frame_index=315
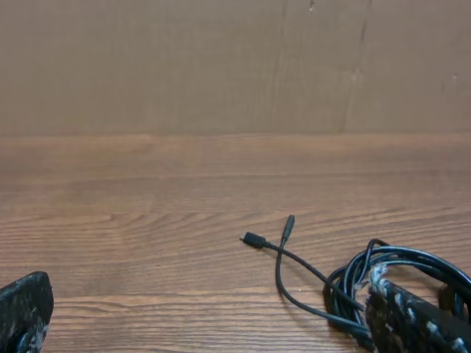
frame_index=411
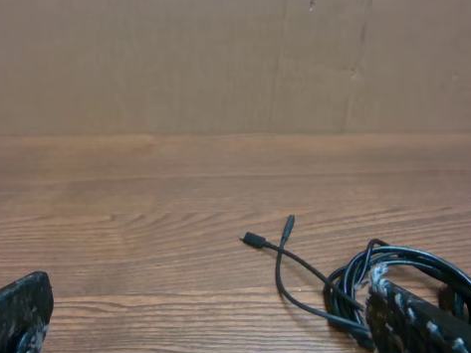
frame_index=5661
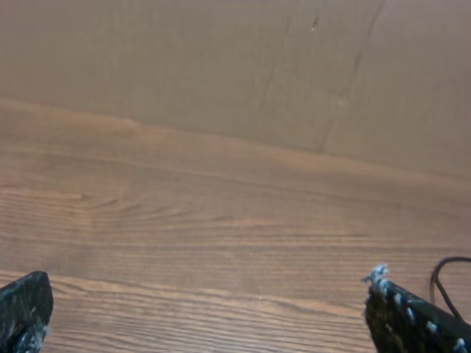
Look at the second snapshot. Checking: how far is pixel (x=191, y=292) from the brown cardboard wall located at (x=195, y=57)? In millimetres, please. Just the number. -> 399
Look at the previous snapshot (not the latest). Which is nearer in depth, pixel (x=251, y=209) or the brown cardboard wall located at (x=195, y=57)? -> pixel (x=251, y=209)
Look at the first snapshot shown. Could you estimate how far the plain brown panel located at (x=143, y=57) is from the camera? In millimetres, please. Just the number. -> 534
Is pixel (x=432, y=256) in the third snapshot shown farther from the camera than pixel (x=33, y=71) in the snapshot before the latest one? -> No.
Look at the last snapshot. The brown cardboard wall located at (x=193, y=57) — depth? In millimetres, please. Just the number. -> 553
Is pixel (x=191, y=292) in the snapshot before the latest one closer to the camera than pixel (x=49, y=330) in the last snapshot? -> No.
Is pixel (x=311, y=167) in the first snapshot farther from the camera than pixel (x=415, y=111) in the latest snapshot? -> No.
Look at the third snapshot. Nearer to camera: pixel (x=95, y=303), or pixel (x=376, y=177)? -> pixel (x=95, y=303)
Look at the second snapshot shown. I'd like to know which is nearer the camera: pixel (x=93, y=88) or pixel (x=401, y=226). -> pixel (x=401, y=226)
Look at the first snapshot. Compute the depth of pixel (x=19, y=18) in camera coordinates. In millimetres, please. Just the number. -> 477
